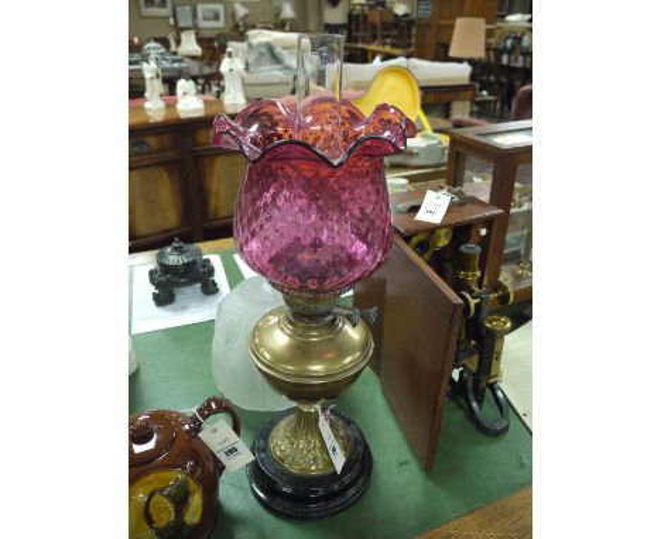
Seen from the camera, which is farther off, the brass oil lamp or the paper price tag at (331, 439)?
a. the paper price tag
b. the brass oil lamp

a

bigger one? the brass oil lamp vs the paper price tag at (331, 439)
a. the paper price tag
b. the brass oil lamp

b

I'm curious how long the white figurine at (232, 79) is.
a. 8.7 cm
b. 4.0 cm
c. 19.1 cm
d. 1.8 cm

c

